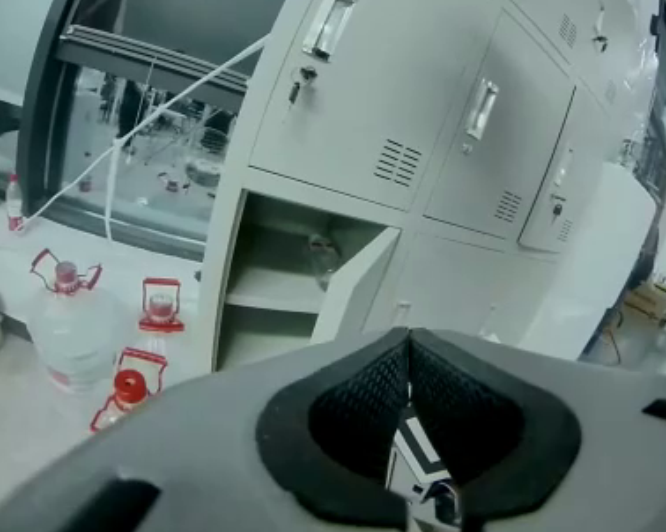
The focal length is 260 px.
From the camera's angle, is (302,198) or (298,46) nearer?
(298,46)

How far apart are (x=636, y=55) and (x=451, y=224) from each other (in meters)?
0.979

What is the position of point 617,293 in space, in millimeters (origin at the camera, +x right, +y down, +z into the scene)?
(1170, 204, 752)

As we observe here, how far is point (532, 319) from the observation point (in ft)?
2.414

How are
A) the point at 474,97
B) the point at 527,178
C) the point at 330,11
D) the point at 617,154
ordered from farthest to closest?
the point at 617,154 > the point at 527,178 > the point at 474,97 > the point at 330,11

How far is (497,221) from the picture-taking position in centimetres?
49.0

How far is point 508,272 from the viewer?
579 millimetres

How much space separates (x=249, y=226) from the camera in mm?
767

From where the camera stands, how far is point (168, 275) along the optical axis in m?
0.995

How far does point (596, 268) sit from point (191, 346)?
1281 mm

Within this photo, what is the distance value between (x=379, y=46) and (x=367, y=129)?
12.4 cm

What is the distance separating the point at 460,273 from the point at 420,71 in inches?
16.28

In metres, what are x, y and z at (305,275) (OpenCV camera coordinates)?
(-0.064, 0.023, 0.645)

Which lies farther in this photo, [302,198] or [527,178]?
[527,178]

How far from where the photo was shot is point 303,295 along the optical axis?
574 mm

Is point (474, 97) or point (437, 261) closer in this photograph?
point (474, 97)

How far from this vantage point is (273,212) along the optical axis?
0.782 meters

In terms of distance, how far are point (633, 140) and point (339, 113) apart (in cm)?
100.3

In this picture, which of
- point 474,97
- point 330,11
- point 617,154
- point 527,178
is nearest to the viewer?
point 330,11

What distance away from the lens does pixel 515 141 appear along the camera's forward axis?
1.323 feet

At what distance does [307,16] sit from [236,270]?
477mm

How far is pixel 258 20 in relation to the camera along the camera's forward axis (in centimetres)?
75.9

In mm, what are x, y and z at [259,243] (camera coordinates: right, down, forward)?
(-188, -53, 703)
